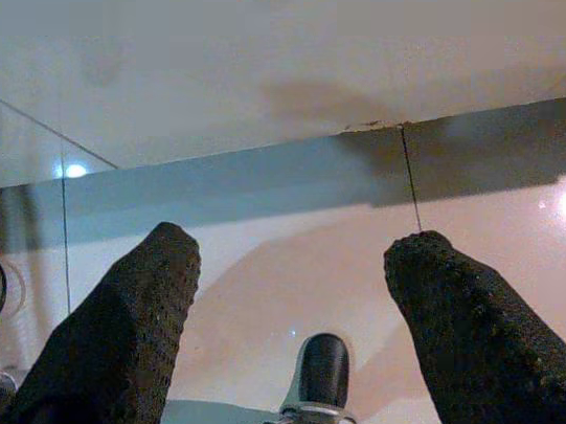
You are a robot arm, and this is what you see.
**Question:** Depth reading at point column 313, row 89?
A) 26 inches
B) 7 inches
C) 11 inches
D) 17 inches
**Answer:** D

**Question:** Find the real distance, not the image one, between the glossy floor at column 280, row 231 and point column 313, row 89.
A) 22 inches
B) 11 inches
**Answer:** B

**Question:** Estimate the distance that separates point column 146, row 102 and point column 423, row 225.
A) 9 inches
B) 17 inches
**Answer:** B

